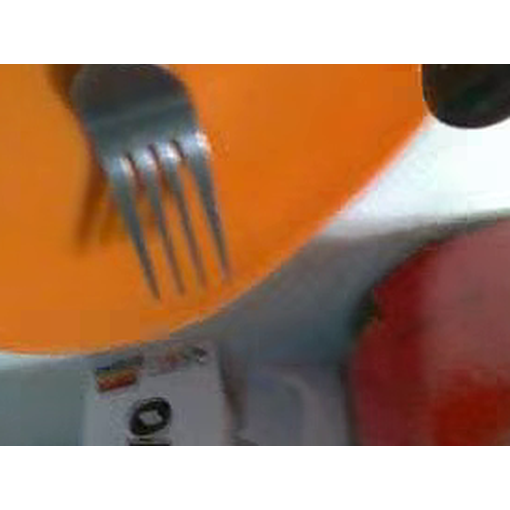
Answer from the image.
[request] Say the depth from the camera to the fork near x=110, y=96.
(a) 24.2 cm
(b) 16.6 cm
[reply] b
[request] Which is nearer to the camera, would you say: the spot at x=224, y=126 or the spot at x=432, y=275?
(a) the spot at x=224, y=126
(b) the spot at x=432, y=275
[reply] a
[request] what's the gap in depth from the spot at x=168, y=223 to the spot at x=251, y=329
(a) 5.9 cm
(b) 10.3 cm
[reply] a
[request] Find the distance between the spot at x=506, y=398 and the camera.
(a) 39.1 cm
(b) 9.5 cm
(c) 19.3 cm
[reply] c
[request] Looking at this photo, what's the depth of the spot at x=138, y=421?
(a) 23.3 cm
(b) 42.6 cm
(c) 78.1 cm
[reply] a
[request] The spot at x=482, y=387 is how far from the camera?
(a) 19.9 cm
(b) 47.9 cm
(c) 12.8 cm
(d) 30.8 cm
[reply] a
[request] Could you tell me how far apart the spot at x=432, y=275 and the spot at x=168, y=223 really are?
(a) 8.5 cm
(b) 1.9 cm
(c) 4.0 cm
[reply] a
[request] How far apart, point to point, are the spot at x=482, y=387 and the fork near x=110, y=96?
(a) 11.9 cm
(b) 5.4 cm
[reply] a
